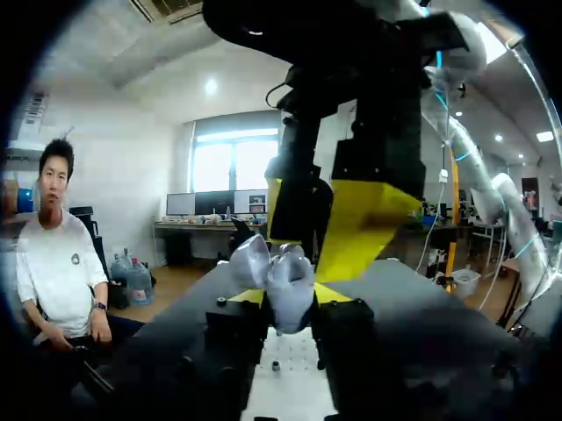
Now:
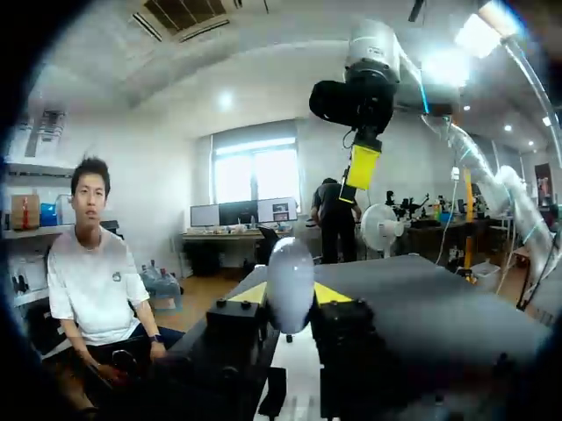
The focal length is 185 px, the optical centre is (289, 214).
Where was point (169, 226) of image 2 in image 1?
[144, 214]
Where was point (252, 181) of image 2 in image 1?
[231, 171]
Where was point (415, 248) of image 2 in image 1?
[393, 252]
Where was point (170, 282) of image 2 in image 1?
[141, 273]
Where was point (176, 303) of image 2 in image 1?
[147, 295]
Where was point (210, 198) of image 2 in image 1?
[187, 186]
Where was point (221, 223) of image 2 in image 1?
[196, 212]
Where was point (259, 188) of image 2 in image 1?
[237, 178]
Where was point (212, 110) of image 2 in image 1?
[196, 96]
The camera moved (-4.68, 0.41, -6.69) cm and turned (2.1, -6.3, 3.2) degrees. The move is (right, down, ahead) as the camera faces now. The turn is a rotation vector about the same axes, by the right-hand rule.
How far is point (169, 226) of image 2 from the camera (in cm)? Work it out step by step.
Same point in image 1: (144, 214)
Lens distortion: too large to triangulate
Estimated depth: about 236.6 cm
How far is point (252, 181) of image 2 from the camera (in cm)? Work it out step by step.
Same point in image 1: (231, 171)
Lens distortion: small
Corrected for the turn = (231, 171) rotated by (-2.1, 6.3, -3.2) degrees = (251, 182)
Parallax in x = 251 - 252 = -1 px, too small to triangulate
Estimated depth: about 314.0 cm
